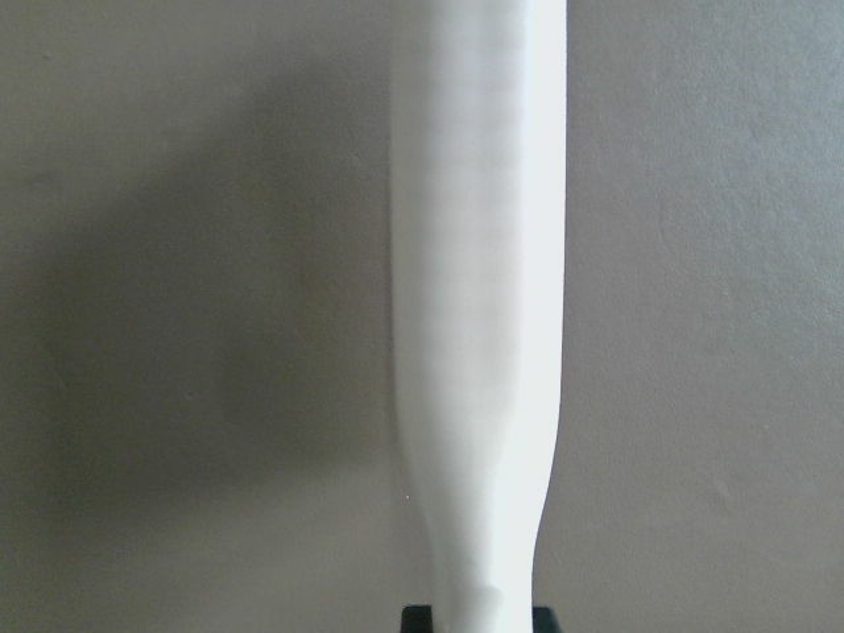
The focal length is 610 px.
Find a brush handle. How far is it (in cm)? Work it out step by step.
Location: (479, 65)
Endpoints: (393, 316), (561, 316)
Span in the image = 561 - 393 = 168 px
True span: about 3.3 cm
Depth = focal length * true span / span in the image = 610 * 3.3 / 168 = 12.0 cm
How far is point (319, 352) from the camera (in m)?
0.21
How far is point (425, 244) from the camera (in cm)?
11.3
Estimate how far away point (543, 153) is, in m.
0.11
